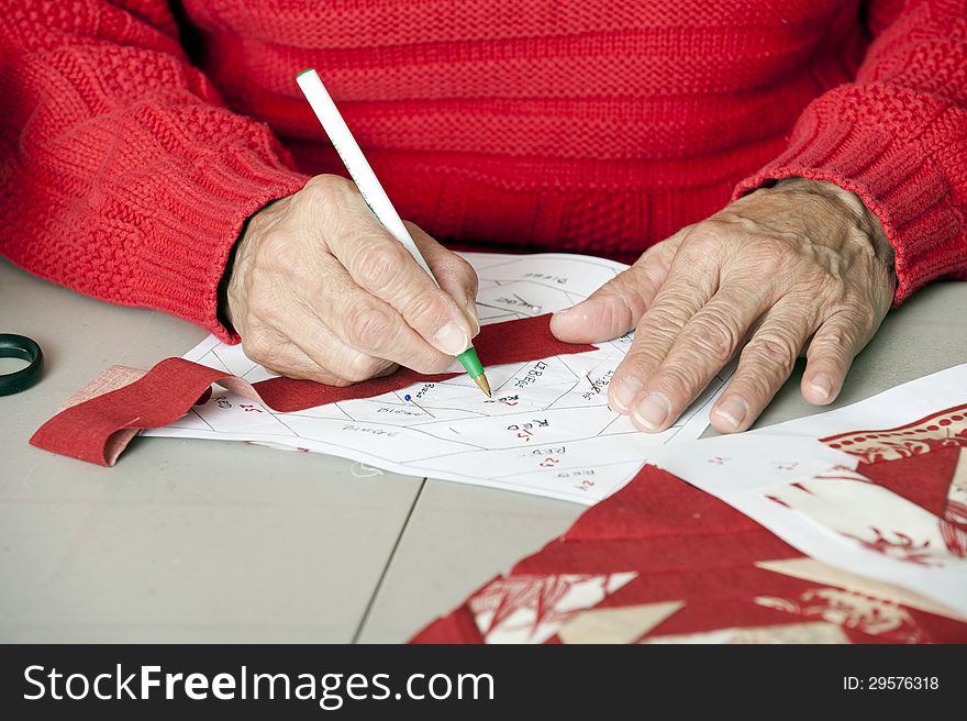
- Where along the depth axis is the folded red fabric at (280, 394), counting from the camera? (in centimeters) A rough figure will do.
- Around 55 cm.
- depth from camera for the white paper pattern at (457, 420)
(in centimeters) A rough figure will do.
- I'd estimate 52 cm.
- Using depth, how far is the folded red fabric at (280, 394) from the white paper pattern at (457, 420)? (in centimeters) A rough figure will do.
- 7 cm
